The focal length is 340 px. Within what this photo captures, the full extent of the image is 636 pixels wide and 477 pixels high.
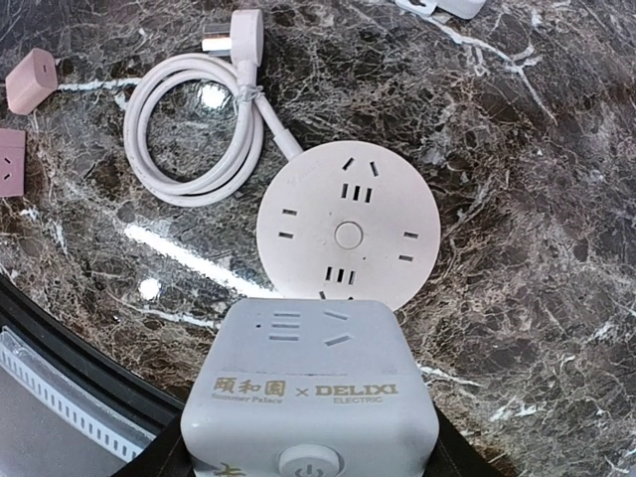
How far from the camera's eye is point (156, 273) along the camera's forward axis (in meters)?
0.228

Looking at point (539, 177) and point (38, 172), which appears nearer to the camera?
point (539, 177)

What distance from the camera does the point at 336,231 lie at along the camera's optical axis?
7.08 inches

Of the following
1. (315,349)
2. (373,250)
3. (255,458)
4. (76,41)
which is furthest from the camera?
(76,41)

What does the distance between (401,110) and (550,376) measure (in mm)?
231

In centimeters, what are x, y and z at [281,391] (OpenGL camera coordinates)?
(-0.6, -3.2, -6.7)

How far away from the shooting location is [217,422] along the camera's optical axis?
6.0cm

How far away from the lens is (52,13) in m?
0.204

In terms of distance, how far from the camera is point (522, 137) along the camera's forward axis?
7.32 inches

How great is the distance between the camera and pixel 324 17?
0.188m

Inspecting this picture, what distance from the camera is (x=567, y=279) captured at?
0.644 ft

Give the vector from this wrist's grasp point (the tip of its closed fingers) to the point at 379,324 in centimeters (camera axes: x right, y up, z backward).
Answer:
(2.0, 2.7, -0.4)

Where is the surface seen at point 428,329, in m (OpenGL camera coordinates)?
(0.080, -0.060, -0.213)

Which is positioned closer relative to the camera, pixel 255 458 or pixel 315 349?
pixel 255 458

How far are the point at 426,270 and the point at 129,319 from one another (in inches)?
8.60

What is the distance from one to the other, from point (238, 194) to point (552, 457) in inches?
14.33

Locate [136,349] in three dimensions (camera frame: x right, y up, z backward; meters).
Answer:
(-0.139, -0.089, -0.242)

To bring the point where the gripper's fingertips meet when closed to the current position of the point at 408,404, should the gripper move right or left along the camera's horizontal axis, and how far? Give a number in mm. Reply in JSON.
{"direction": "right", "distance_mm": 21}

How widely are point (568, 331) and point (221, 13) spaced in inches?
13.52

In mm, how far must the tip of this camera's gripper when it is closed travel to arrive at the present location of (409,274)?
107

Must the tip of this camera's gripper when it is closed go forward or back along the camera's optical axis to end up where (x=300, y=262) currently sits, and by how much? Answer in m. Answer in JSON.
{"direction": "forward", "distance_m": 0.091}

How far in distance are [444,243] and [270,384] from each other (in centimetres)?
16.6

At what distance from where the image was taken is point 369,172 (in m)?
0.174

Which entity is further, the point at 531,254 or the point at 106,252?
the point at 106,252

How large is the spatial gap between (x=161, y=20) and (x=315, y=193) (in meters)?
0.177

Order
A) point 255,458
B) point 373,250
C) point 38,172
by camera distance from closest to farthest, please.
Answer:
point 255,458 < point 373,250 < point 38,172

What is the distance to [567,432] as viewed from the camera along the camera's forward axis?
215 mm
